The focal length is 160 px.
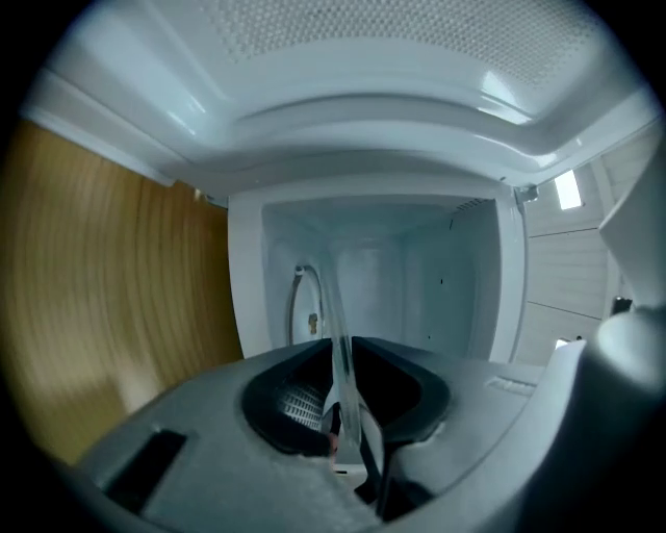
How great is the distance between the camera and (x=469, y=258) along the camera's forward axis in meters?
0.123

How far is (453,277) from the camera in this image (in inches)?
6.01

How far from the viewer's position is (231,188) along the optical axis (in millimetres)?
79

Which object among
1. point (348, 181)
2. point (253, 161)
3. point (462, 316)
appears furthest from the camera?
point (462, 316)

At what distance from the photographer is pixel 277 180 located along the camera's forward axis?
0.256ft

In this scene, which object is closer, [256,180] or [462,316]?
[256,180]

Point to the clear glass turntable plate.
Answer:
(339, 345)

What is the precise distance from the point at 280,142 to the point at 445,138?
0.065 m

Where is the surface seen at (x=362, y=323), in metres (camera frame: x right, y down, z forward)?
(0.060, 0.123, 0.320)

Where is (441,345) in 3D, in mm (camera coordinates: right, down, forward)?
(141, 104, 170)

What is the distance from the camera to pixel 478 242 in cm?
10.9

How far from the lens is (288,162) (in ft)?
0.207

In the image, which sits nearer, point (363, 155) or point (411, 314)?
point (363, 155)

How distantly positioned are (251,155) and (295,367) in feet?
0.318

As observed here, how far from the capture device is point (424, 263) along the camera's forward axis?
221mm

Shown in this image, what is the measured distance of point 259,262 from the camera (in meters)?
0.093

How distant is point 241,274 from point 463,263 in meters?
0.195

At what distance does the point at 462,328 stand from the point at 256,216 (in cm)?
21.3
